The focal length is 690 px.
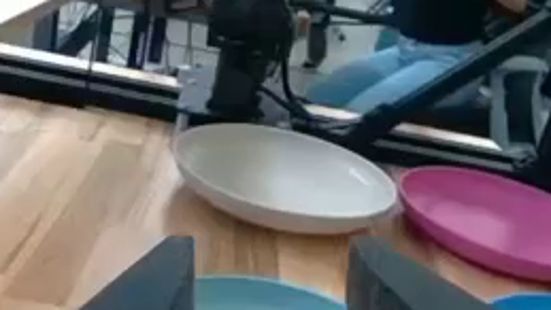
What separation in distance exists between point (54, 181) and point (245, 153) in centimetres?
20.5

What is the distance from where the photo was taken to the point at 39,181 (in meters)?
0.551

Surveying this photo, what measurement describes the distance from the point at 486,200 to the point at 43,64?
0.510 meters

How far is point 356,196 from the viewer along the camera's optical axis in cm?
66.1

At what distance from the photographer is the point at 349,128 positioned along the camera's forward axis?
2.570 feet

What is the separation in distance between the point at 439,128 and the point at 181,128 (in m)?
0.392

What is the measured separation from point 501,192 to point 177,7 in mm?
385

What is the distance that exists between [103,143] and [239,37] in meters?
0.190

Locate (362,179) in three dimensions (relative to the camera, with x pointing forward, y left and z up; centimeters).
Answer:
(67.9, -8.3, -2.3)

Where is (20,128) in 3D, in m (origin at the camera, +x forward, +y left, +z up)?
(0.645, 0.246, 0.026)

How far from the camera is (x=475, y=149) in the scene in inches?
33.61

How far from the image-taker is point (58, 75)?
0.774 meters

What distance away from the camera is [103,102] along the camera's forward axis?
2.477ft

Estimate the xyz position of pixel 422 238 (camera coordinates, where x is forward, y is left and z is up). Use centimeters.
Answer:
(61.8, -12.7, -7.3)

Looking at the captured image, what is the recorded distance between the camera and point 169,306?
0.253 ft

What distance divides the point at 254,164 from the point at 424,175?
6.87 inches

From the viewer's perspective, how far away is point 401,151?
0.794 meters

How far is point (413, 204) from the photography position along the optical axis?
0.627 metres

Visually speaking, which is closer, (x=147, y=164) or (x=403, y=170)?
(x=147, y=164)
